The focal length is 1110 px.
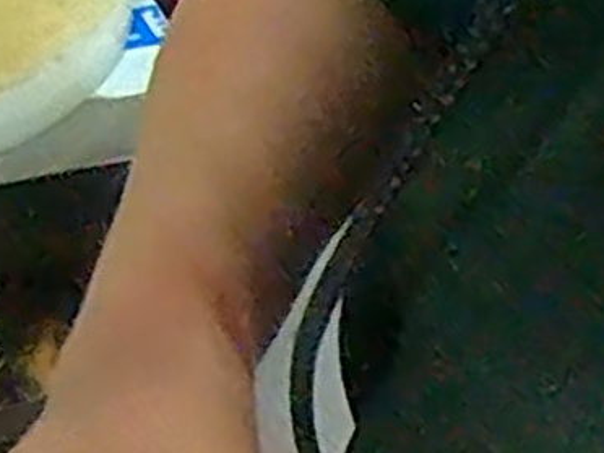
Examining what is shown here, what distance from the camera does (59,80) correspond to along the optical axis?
0.64m

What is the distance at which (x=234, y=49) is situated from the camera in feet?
1.10

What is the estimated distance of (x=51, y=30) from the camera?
0.66 metres

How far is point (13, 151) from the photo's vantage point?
62.5 cm

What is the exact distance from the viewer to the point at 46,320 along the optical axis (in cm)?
74.8

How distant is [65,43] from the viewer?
0.65 m

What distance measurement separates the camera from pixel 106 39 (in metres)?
0.69

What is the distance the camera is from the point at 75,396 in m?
0.23
